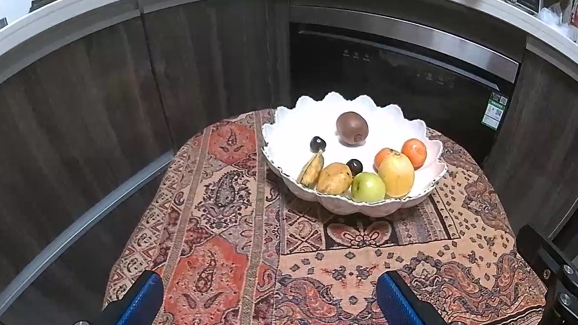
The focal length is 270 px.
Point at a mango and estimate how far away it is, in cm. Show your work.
Position in the image: (333, 179)
Edge pixels: (320, 174), (350, 185)
Apparent size = √((350 - 320)² + (185 - 174)²) = 32 px
Real size ≈ 4.3 cm
Distance from the camera = focal length · real size / apparent size = 270 · 4.3 / 32 = 36.3 cm
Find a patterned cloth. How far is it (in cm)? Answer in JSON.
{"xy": [229, 276], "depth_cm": 29.4}
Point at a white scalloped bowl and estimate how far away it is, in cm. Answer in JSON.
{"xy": [420, 135], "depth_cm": 39.5}
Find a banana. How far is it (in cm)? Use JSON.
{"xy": [312, 170], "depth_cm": 36.4}
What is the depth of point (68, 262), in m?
0.431
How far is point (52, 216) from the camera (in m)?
0.378
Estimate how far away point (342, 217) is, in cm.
35.3
